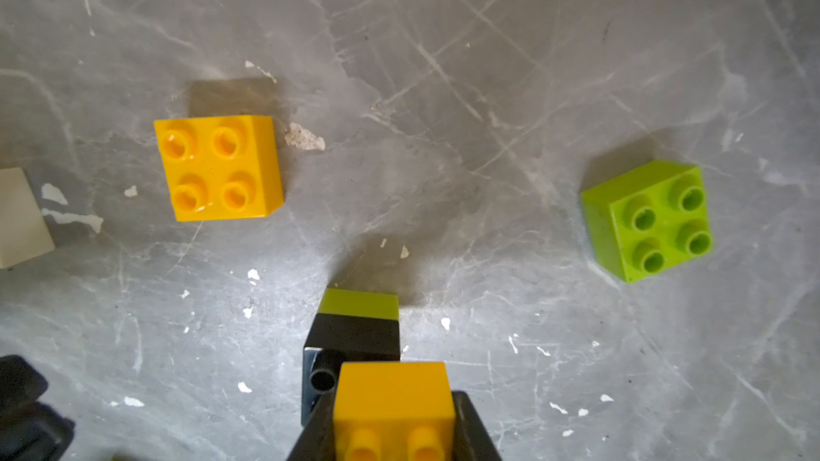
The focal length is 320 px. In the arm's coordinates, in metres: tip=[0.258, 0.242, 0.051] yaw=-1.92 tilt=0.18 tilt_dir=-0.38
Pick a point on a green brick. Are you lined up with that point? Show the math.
Green brick: pixel (646, 216)
Spot straight below the gripper: (391, 410)
Gap right in the picture ≈ 0.088 m
Gap up in the picture ≈ 0.048 m
Picture right, in the arm's axes = (cos(yaw), sin(yaw)) = (cos(-1.92), sin(-1.92)) = (-0.342, -0.940)
Picture up, in the arm's axes = (-sin(yaw), cos(yaw)) = (0.940, -0.342)
Move = gap right × picture right + gap up × picture up = 0.088 × (-0.342, -0.940) + 0.048 × (0.940, -0.342) = (0.015, -0.099) m
Target = tip + move = (0.258, 0.242) + (0.015, -0.099) = (0.273, 0.143) m
Length of the move = √(0.015² + (-0.099)²) = 0.100 m
Lined up (within 0.02 m)? 0.100 ≥ 0.02, so no
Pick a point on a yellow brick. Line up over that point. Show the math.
Yellow brick: pixel (217, 152)
Spot straight below the gripper: (391, 410)
Gap right in the picture ≈ -0.053 m
Gap up in the picture ≈ 0.068 m
Picture right, in the arm's axes = (cos(yaw), sin(yaw)) = (cos(-1.92), sin(-1.92)) = (-0.342, -0.940)
Picture up, in the arm's axes = (-sin(yaw), cos(yaw)) = (0.940, -0.342)
Move = gap right × picture right + gap up × picture up = -0.053 × (-0.342, -0.940) + 0.068 × (0.940, -0.342) = (0.082, 0.027) m
Target = tip + move = (0.258, 0.242) + (0.082, 0.027) = (0.340, 0.269) m
Length of the move = √(0.082² + 0.027²) = 0.086 m
Already lined up (within 0.02 m)? 0.086 ≥ 0.02, so no
